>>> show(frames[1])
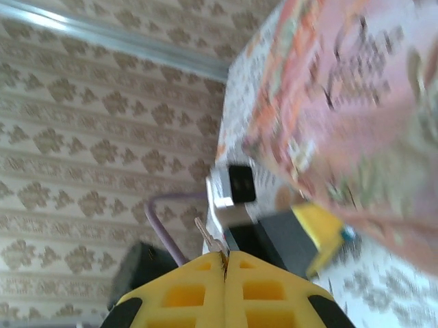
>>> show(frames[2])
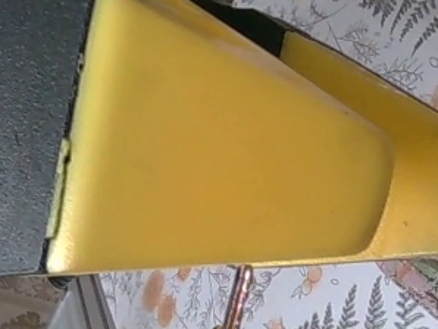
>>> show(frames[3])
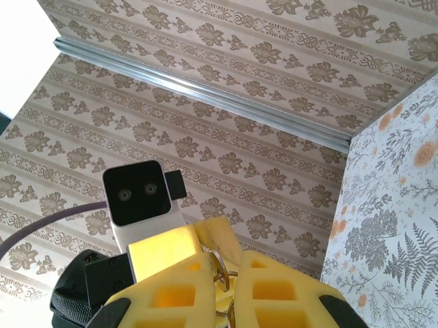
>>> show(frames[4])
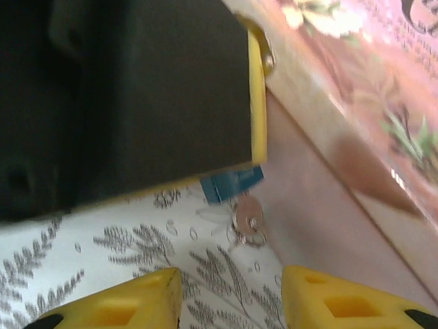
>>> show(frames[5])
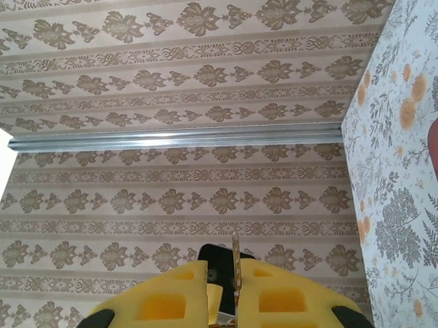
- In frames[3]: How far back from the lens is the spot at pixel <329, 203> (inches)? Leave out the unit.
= 29.6
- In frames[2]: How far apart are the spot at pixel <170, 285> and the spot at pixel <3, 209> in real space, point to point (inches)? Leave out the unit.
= 17.3
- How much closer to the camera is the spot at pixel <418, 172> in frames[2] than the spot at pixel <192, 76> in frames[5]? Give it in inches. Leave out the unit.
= 20.6
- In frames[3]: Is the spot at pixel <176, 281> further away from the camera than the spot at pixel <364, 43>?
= No
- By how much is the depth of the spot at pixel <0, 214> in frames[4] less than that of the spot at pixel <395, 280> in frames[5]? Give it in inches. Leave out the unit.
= 15.8
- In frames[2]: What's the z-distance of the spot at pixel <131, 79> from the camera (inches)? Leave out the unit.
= 2.5
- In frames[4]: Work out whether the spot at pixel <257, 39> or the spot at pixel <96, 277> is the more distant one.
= spot at pixel <96, 277>
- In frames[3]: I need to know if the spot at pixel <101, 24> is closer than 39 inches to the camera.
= Yes
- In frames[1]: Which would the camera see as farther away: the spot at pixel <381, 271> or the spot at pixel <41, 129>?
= spot at pixel <41, 129>
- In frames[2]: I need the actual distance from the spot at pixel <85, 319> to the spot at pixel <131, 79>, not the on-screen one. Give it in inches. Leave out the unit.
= 24.7
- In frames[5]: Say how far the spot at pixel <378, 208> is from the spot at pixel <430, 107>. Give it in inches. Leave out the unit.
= 8.4
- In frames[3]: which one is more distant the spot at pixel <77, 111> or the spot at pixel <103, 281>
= spot at pixel <77, 111>
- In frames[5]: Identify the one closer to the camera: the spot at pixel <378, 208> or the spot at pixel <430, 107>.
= spot at pixel <430, 107>
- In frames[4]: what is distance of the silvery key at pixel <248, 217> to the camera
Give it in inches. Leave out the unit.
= 4.1
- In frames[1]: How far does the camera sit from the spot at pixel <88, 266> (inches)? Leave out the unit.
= 26.7
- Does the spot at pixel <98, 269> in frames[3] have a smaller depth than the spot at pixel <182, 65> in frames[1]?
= Yes
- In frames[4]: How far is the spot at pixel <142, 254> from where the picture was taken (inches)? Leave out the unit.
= 5.0
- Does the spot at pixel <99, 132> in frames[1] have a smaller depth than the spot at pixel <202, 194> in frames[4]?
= No
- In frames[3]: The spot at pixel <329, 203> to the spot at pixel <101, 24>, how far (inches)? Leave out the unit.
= 31.5
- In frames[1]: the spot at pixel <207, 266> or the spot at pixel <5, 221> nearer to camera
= spot at pixel <207, 266>
